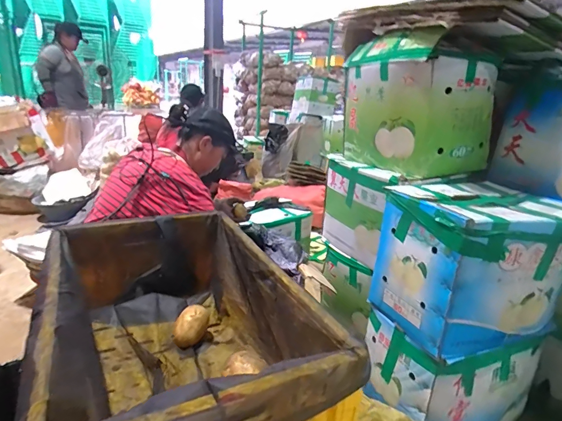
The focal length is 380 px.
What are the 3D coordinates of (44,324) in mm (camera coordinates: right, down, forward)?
(-326, 157, 507)

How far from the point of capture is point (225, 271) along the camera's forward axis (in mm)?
914

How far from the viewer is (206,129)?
128.5 centimetres

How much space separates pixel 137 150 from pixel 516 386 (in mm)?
1360

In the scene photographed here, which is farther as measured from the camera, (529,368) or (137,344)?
(529,368)

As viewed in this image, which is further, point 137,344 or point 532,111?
point 532,111

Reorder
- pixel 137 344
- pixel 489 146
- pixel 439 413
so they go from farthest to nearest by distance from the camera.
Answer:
pixel 489 146 > pixel 439 413 > pixel 137 344

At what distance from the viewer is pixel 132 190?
113.9 centimetres

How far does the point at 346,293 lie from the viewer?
59.05 inches

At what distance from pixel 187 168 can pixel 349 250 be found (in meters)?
0.690

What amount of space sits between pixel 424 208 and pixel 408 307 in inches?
10.41

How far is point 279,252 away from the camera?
57.67 inches

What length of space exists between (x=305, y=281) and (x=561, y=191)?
0.808 metres

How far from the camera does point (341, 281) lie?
1.520 meters

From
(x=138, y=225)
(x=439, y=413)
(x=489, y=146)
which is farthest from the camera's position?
(x=489, y=146)

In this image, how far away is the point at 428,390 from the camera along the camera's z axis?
0.964 m

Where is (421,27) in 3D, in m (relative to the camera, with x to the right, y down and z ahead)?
(0.413, -0.539, 1.120)

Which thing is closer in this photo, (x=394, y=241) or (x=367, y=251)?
(x=394, y=241)

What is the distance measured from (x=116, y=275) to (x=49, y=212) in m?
1.777

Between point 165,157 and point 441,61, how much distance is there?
888 mm

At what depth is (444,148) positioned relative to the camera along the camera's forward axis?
120.6cm

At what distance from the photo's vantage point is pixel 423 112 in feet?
3.802

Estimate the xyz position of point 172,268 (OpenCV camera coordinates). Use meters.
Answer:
(-0.272, 0.145, 0.933)
